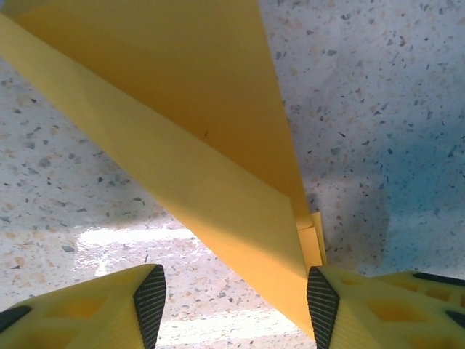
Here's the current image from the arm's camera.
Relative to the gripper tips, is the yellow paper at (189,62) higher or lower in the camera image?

higher

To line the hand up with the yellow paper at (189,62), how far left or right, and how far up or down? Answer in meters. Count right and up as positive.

(-0.016, 0.063)

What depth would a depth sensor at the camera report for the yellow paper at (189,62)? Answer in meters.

0.092

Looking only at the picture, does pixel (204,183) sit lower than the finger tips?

no

